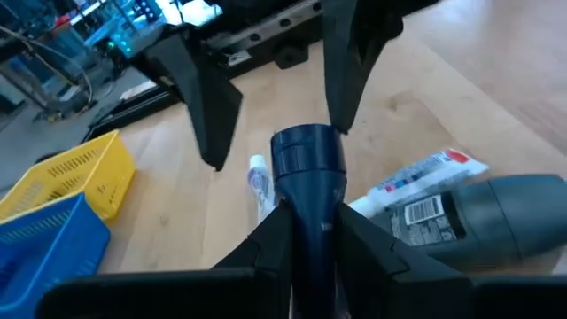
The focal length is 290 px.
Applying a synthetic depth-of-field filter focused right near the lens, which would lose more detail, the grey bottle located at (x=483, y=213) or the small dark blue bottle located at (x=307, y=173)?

the grey bottle

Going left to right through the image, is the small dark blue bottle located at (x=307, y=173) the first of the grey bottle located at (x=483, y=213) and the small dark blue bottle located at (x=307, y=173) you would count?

yes

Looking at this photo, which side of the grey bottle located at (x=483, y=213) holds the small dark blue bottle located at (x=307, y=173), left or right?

left

